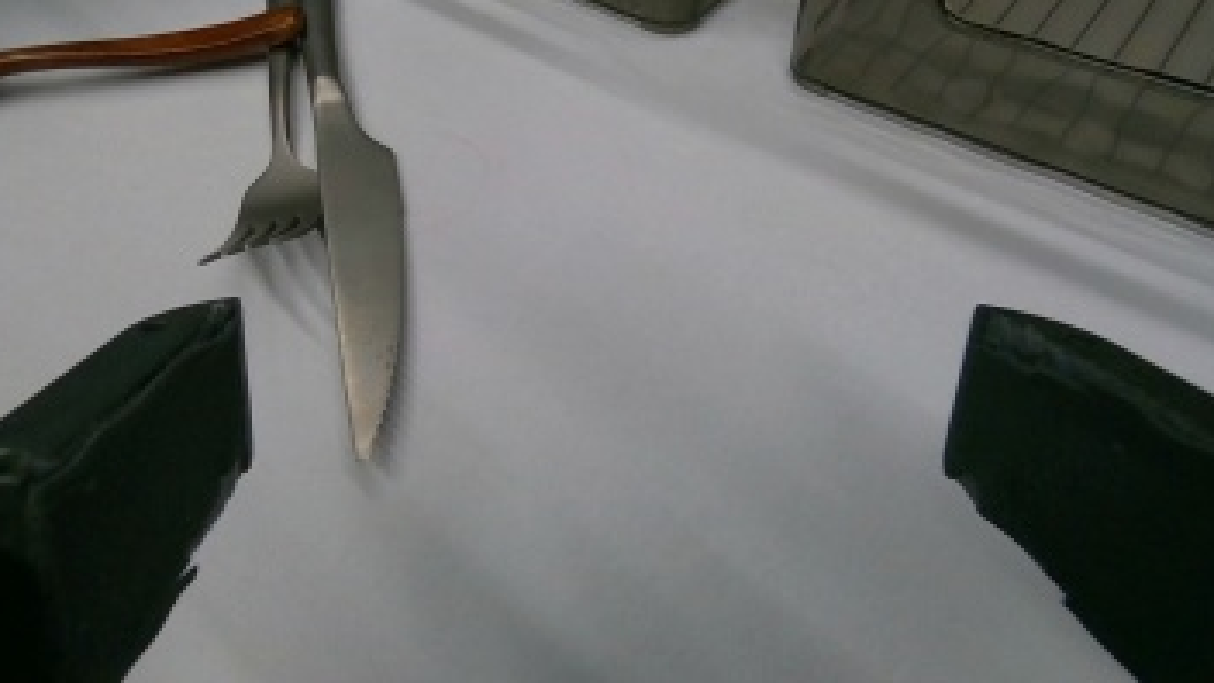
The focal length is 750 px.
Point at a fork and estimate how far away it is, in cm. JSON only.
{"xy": [281, 212], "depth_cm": 19.6}
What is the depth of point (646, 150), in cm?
20.0
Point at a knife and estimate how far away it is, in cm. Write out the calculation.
Location: (356, 160)
Opposite edges: (321, 197), (399, 188)
Span in pixels = √((399 - 321)² + (197 - 188)²) = 79 px
Physical span ≈ 2.0 cm
Distance from the camera = focal length × physical span / span in pixels = 750 × 2.0 / 79 = 19.0 cm
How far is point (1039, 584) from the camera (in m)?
0.120
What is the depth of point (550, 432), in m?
0.149
